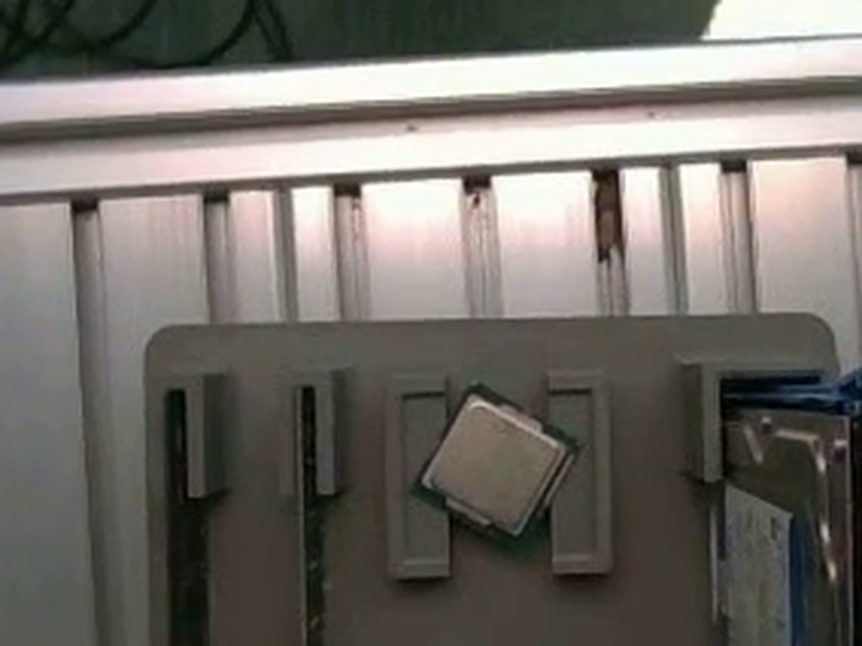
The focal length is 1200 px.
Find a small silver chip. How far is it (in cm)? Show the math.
Location: (499, 465)
Opposite edges: (445, 437), (551, 495)
Apparent size = √((551 - 445)² + (495 - 437)²) = 121 px
Real size ≈ 3.5 cm
Depth = focal length · real size / apparent size = 1200 · 3.5 / 121 = 34.7 cm
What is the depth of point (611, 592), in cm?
36.1
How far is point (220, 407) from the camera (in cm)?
35.0
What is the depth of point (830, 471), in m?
0.23
